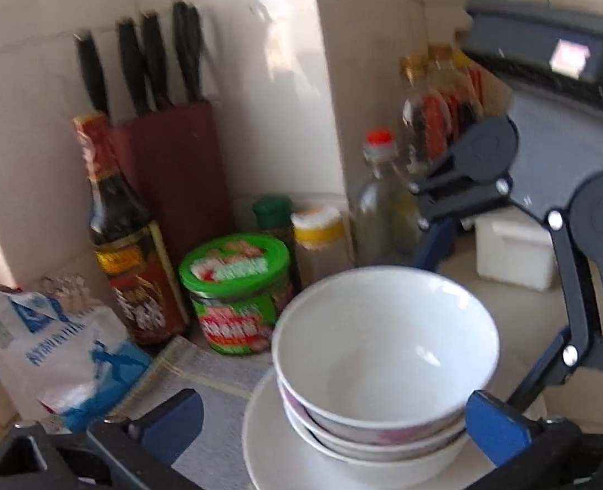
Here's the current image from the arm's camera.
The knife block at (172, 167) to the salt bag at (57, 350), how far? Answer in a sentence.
The segment joining the knife block at (172, 167) and the salt bag at (57, 350) has a length of 0.208 m.
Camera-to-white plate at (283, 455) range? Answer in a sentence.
Looking through the camera, the white plate at (283, 455) is about 0.226 m away.
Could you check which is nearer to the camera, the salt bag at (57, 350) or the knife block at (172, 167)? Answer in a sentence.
Of the knife block at (172, 167) and the salt bag at (57, 350), the one nearer the lens is the salt bag.
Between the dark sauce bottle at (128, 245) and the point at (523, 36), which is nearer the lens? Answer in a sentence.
Looking at the point at (523, 36) and the dark sauce bottle at (128, 245), the camera sits closer to the point at (523, 36).
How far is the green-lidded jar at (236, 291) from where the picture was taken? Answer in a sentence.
Measured from the camera, the green-lidded jar at (236, 291) is 0.344 m away.
